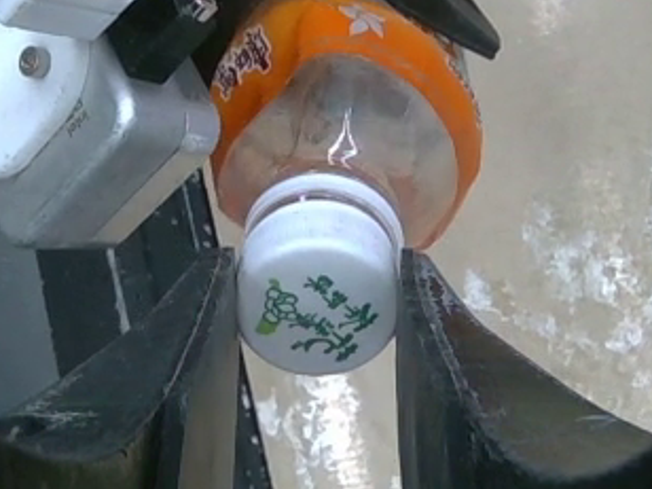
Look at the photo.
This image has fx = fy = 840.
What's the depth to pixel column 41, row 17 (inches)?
Roughly 4.7in.
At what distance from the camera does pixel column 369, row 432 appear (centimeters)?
Roughly 48.4cm.
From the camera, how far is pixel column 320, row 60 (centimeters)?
Roughly 17.8cm.
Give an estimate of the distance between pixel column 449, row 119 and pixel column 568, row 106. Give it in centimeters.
Roughly 29.0cm.
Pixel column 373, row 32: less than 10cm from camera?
No.
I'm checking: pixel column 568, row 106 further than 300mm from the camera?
Yes.
